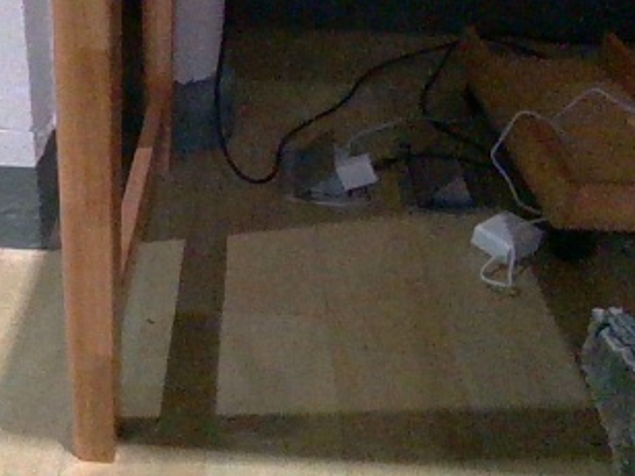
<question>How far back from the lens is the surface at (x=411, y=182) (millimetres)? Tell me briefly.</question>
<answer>I'd say 1072 mm.</answer>
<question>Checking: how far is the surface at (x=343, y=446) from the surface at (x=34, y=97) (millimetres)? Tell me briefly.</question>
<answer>Somewhere around 449 mm.</answer>
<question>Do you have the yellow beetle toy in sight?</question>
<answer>No</answer>
